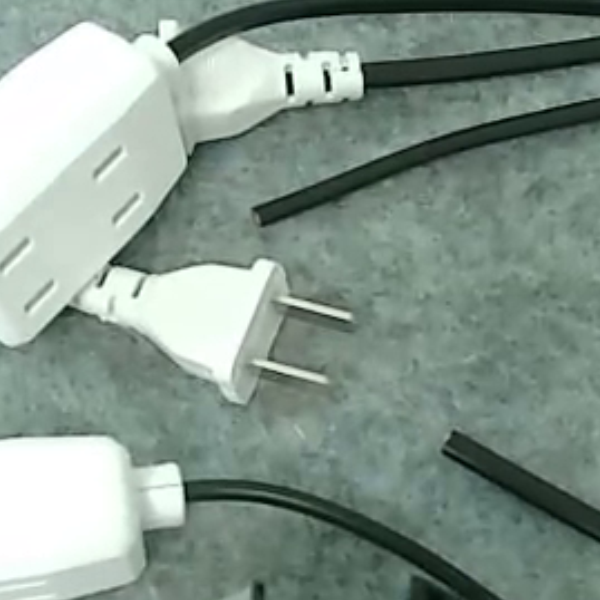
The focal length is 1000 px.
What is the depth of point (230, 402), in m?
0.185
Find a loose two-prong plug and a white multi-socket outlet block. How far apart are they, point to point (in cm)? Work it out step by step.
Loose two-prong plug: at (219, 324), depth ≈ 17.5 cm
White multi-socket outlet block: at (30, 186), depth ≈ 16.0 cm
Gap in the image plane ≈ 3.4 cm
Depth gap = 17.5 − 16.0 = 1.5 cm
Distance = √(gap in the image plane² + depth gap²) = √(3.4² + 1.5²) = 3.7 cm
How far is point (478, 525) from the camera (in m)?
0.181
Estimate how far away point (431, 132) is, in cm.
20.7
